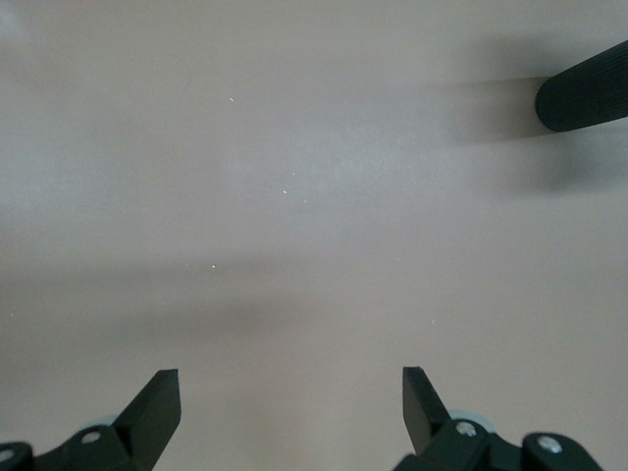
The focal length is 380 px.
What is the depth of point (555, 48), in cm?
62.4
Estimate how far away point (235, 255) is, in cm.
63.6
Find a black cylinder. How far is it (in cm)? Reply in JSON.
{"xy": [585, 98], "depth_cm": 52.5}
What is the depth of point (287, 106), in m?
0.61
